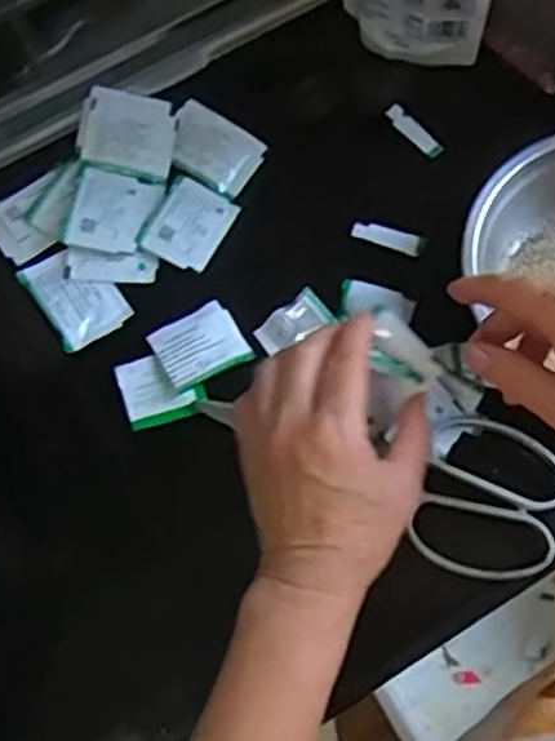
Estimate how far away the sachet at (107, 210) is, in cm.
56.3
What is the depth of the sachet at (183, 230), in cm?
56.8
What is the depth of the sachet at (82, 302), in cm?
55.2
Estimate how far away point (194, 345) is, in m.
0.536
